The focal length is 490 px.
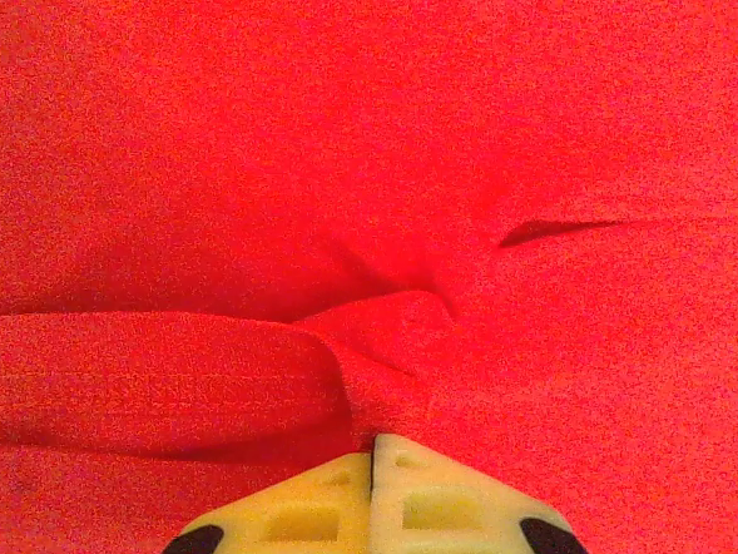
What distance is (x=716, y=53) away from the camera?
0.413 feet

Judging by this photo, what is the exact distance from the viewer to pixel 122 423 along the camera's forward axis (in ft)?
0.38

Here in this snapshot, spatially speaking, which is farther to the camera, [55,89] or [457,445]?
[457,445]

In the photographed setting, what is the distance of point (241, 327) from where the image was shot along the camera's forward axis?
12.0 centimetres

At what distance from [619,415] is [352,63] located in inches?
4.81

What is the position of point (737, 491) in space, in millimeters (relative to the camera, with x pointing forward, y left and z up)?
(153, -116, -68)

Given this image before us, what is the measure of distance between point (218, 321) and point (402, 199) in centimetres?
5.4

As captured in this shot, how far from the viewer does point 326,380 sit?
121mm

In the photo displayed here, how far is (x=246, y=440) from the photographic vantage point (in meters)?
0.13

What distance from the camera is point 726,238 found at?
0.14m

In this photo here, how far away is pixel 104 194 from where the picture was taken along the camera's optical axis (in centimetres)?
11.2

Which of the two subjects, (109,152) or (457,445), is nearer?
(109,152)

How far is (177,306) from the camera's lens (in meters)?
0.12

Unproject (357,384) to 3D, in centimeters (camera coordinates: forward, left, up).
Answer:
(11.2, 0.3, -2.5)

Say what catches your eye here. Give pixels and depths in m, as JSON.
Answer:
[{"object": "red cloth", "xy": [386, 332], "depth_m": 0.120}]

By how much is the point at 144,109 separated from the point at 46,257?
0.04 meters

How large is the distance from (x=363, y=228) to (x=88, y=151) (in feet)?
0.21
